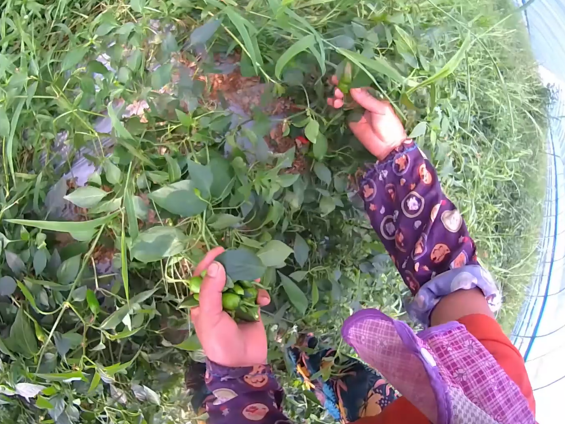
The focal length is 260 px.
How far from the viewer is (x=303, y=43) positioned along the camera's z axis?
223 millimetres

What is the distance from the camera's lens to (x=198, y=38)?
25.9 centimetres

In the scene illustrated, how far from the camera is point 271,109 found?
0.680m

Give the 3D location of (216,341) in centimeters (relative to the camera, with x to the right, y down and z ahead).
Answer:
(-6.5, 13.0, 22.7)

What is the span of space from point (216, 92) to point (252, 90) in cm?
9.5

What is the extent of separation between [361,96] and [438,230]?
8.28 inches

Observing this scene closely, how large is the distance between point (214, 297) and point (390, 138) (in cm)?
32.1

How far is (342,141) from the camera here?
1.469 feet

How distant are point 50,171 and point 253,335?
1.828ft

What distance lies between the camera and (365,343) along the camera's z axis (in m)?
0.138

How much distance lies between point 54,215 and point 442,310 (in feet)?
2.444

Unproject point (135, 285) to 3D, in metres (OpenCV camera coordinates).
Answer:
(-0.322, 0.161, 0.480)

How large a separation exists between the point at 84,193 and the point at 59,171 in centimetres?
31.5

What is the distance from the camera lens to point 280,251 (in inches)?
13.55

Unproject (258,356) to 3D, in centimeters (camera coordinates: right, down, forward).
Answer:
(-2.3, 15.7, 24.8)

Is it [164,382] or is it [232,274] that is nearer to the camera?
[232,274]

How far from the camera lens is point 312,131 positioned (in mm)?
342

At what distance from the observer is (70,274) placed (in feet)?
0.773

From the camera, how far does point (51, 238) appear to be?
1.302 feet
